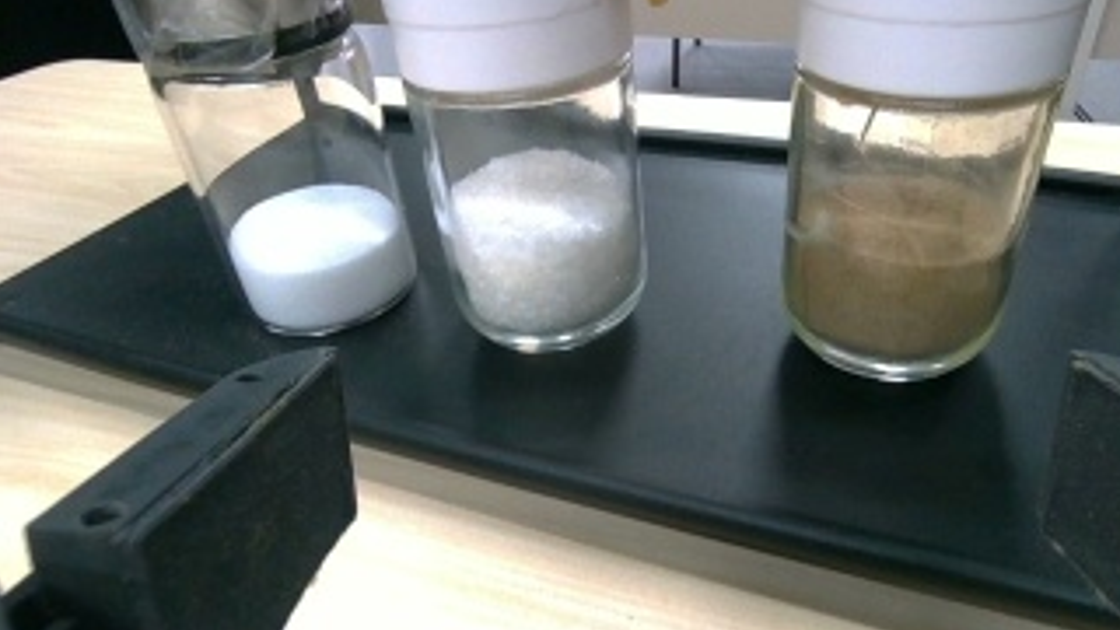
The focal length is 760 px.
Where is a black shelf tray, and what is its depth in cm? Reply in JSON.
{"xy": [691, 425], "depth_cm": 20.1}
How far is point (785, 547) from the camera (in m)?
0.167
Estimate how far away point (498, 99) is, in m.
0.175
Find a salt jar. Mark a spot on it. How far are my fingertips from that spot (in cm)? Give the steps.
Where the fingertips would meet: at (685, 370), depth ≈ 11.2 cm
Salt jar: at (232, 1), depth ≈ 18.2 cm
Ahead = object depth − fingertip depth = 18.2 − 11.2 = 7.0 cm
Right of the fingertips ≈ -10.3 cm
Down from the fingertips ≈ -8.5 cm
Distance = √(ahead² + right² + down²) = √(7.0² + (-10.3)² + (-8.5)²) = 15.1 cm
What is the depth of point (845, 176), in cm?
17.4
